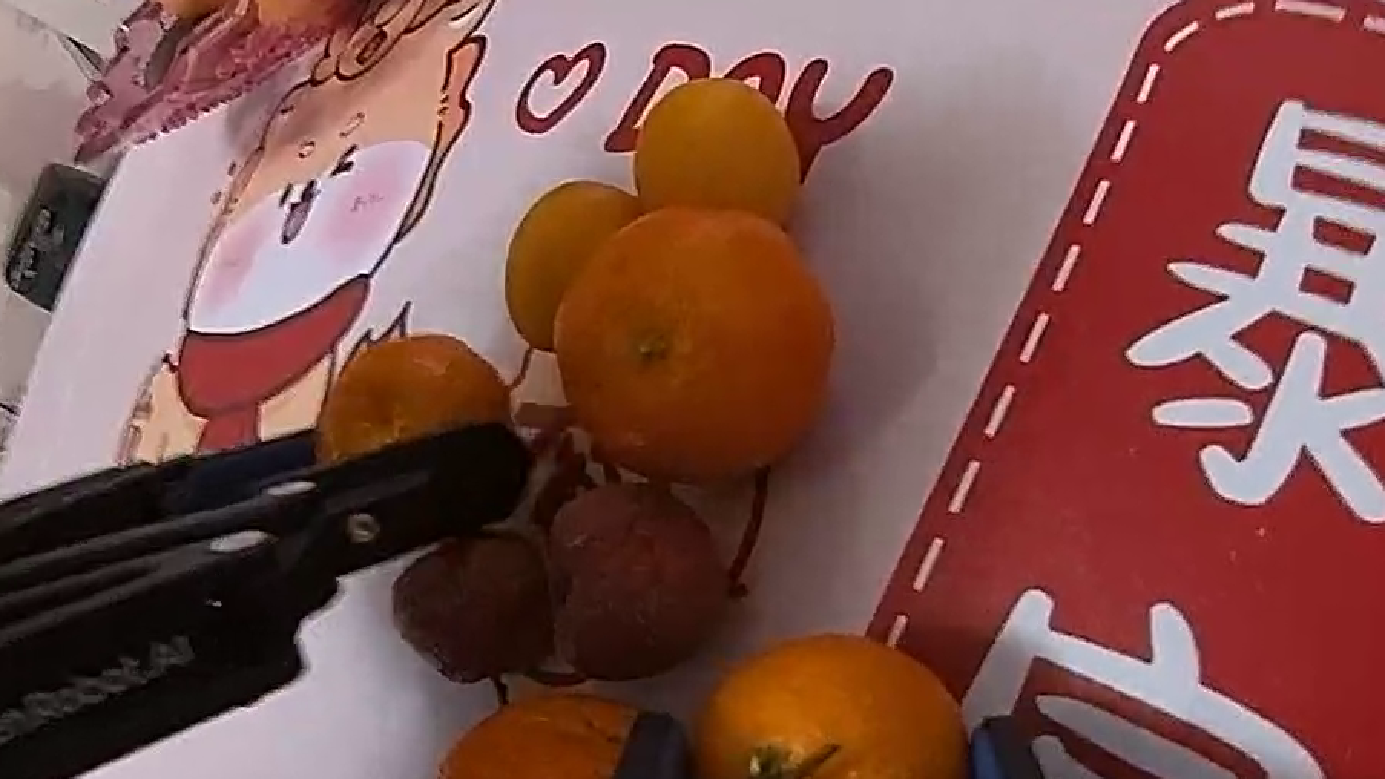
the dark round fruit @ (x=640, y=588) width, estimated (inches): 1.1
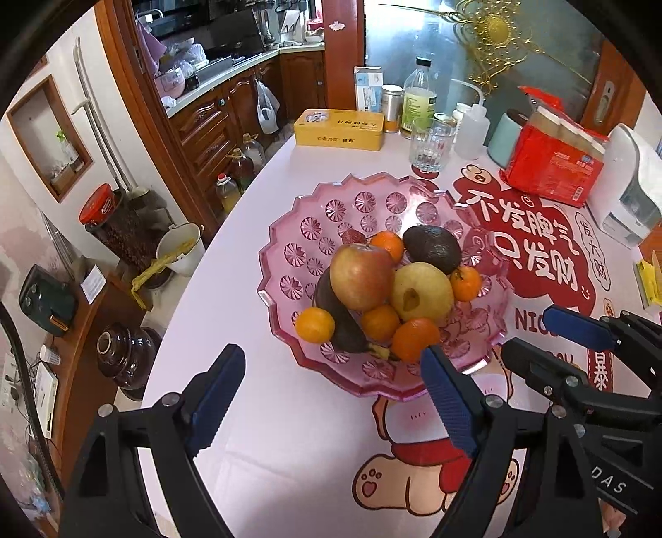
the red apple @ (x=362, y=270) width, estimated (inches): 2.5
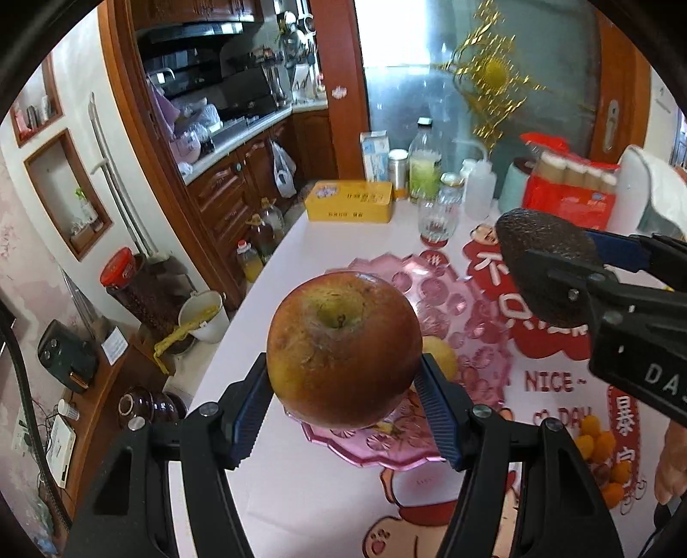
the apple @ (x=344, y=340) width, estimated (inches): 2.3
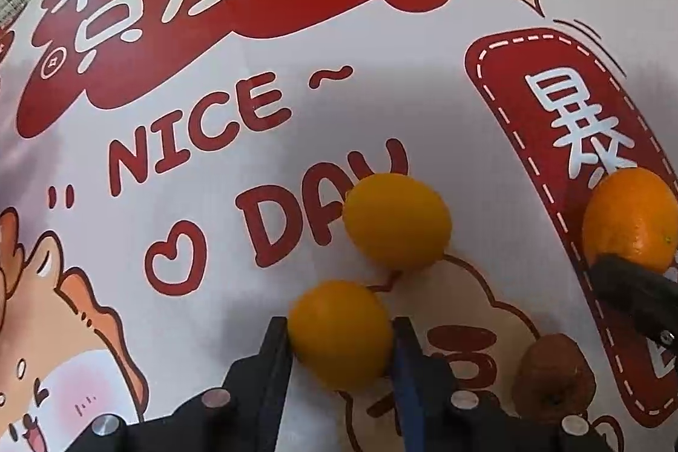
the small yellow citrus @ (x=341, y=332) width, estimated (inches): 1.3
